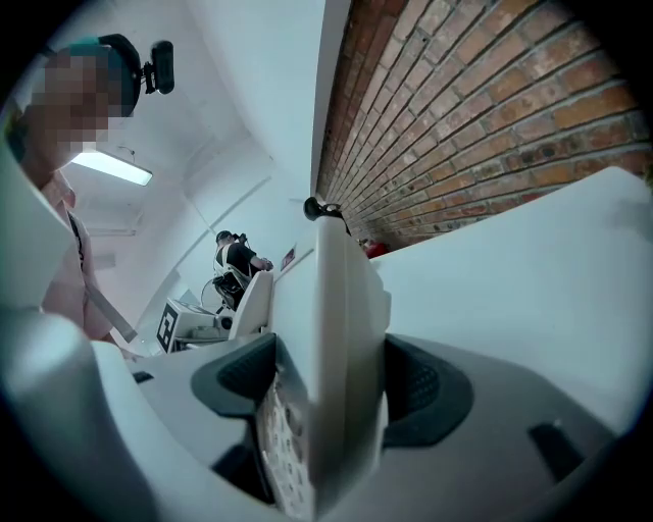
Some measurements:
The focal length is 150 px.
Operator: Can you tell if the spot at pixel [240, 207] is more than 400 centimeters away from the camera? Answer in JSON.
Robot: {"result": false}
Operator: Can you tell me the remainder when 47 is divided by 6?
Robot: 5
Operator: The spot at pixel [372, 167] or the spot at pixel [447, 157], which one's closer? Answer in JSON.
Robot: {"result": "spot at pixel [447, 157]"}
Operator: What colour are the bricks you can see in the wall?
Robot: Reddish-brown
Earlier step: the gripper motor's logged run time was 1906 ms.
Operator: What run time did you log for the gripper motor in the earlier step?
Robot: The logged gripper motor run time was 1906 ms.
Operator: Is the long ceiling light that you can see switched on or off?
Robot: Switched on
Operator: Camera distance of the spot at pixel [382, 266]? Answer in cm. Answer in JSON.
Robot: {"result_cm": 43.8}
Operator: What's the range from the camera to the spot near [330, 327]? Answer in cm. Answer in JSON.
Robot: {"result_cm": 5.7}
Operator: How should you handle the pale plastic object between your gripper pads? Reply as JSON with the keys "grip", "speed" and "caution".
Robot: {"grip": "firm but gentle, with both pads flat against its sides", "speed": "slow", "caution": "avoid squeezing hard or knocking it against nearby surfaces"}
